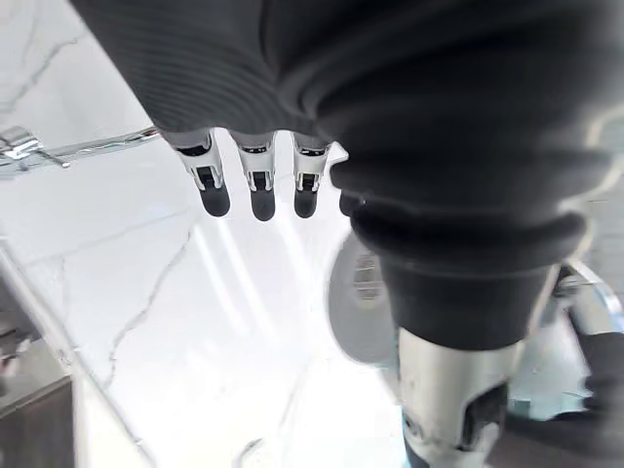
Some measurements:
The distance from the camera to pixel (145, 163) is 0.546 meters.
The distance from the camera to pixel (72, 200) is 0.482 meters.
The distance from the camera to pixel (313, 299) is 0.813 meters.
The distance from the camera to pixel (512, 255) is 0.052 meters.
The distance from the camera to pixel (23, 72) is 0.435 meters.
